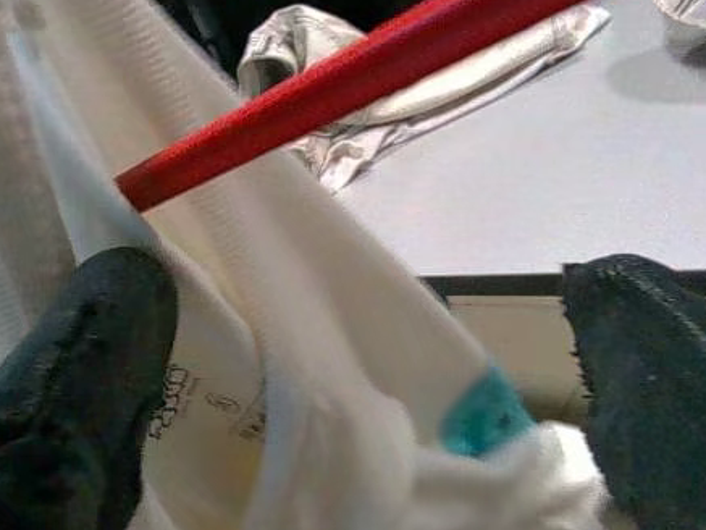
Which is the far one, point [590, 172] or point [47, 396]?
Point [590, 172]
depth of point [49, 236]
0.091 meters
How far apart, point to point, are point [414, 128] and point [37, 84]?
0.651 meters
Does point [37, 84] or point [196, 194] sit farther from the camera?
Point [196, 194]
Estimate depth: point [296, 493].
0.138 meters
What distance is point [414, 128] from the camera at?
0.717 meters
Give the 3D distance separating point [590, 172] and point [49, 236].
0.438 meters
